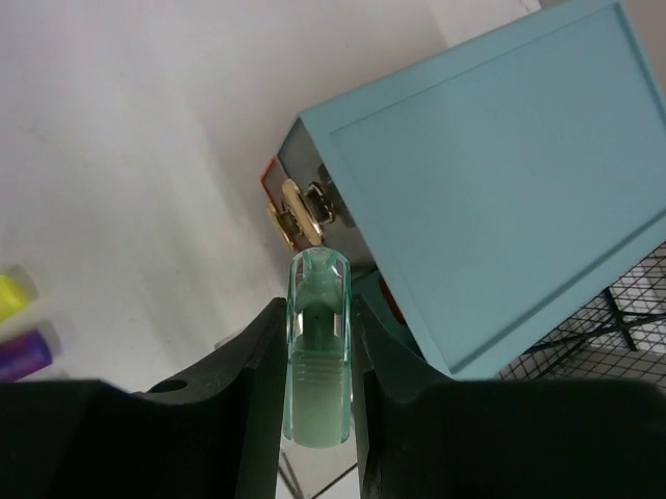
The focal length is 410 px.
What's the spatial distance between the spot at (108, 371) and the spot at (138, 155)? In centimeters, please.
That's roughly 15.8 cm.
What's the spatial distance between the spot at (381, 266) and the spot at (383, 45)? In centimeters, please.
That's roughly 26.1 cm.
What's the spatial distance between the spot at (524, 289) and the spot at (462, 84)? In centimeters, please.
That's roughly 11.6 cm.
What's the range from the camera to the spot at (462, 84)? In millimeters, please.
Approximately 219 mm.
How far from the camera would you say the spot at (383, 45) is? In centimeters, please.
It's roughly 37.0 cm from the lens.
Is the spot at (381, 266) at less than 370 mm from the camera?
yes
